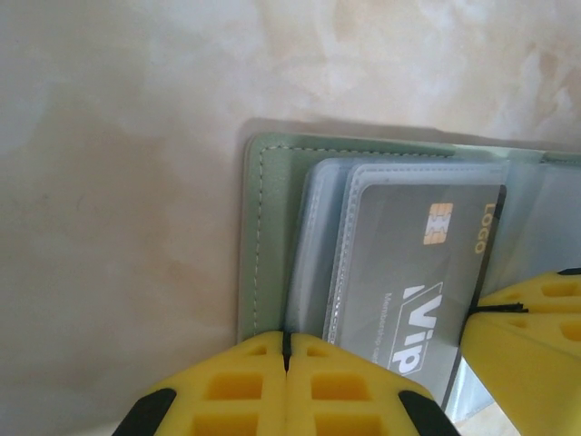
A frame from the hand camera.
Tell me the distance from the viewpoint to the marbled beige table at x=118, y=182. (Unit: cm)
Roughly 6.8 centimetres
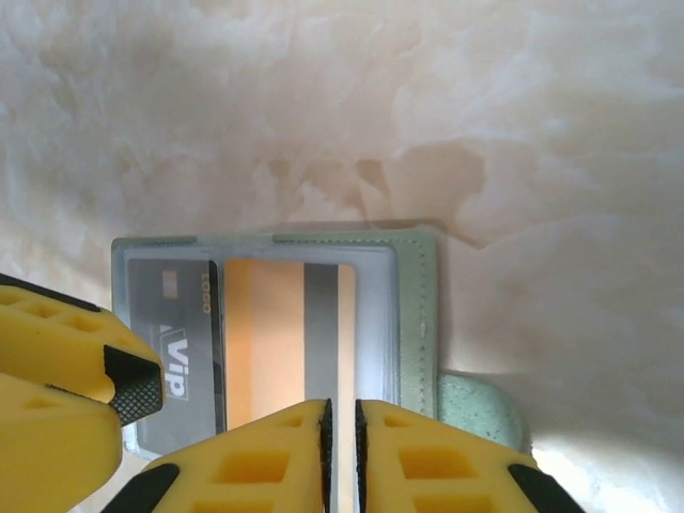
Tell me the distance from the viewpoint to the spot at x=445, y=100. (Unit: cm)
Roughly 11.6 centimetres
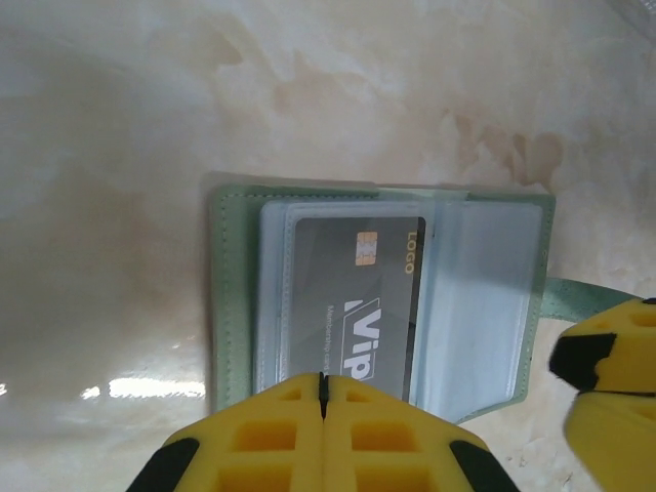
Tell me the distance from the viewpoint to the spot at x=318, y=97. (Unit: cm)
Roughly 12.5 centimetres
